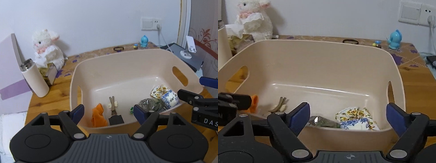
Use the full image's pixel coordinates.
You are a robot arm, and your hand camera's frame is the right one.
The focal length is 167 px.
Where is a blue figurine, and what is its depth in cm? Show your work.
Pixel: (394, 40)
Endpoints: (392, 49), (397, 29)
Apparent size = √((397 − 392)² + (49 − 29)²) = 21 px
True size ≈ 7.6 cm
Depth = focal length × true size ÷ apparent size = 167 × 7.6 ÷ 21 = 60.4 cm
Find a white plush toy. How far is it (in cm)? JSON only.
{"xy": [255, 16], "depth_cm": 50.3}
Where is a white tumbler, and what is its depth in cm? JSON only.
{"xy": [219, 43], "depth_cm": 36.9}
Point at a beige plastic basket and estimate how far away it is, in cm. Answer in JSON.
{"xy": [316, 49], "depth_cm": 33.6}
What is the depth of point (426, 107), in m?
0.351
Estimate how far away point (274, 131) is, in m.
0.071
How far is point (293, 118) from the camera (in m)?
0.101
